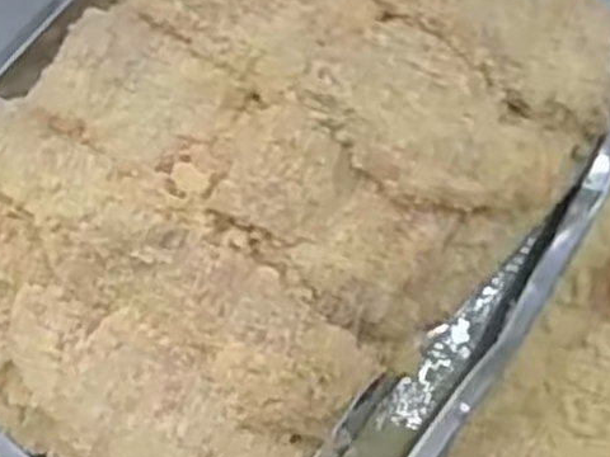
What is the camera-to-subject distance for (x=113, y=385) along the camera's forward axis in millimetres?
439

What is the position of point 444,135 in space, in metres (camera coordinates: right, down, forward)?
(0.062, -0.043, 0.476)

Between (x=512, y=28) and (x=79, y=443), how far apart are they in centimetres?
28.8

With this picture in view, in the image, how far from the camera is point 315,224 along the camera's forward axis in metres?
0.468

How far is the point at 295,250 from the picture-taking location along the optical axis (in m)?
0.468

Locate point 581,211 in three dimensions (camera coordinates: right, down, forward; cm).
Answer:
(13.1, -0.7, 50.9)

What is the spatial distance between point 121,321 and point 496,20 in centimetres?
23.1

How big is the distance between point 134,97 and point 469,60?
0.166 m

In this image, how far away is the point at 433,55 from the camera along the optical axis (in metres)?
0.491

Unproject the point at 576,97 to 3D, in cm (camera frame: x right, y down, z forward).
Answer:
(12.5, -6.1, 49.9)

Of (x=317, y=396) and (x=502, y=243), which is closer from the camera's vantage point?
(x=317, y=396)

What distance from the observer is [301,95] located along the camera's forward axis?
1.552 ft

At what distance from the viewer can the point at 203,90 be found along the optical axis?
49.8cm

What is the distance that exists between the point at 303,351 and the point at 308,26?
16.9 centimetres

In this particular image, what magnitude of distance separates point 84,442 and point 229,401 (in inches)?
2.76

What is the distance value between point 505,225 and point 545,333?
69 millimetres

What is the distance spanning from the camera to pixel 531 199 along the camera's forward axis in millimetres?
495

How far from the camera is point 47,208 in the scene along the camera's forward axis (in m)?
0.480

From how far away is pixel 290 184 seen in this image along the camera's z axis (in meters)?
0.461

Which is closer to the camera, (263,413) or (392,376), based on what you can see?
(263,413)
